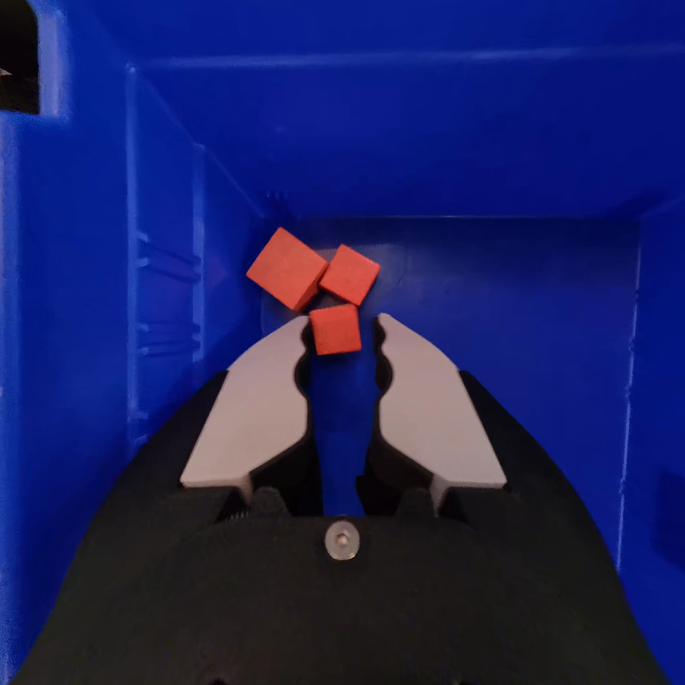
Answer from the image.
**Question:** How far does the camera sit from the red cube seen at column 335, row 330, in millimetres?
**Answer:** 126 millimetres

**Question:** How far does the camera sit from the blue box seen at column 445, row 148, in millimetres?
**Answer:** 98 millimetres

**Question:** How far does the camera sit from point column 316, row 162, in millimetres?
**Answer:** 106 millimetres

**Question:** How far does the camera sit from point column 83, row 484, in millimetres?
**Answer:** 63 millimetres

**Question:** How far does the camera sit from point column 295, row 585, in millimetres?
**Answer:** 44 millimetres

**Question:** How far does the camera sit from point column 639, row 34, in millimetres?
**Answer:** 63 millimetres

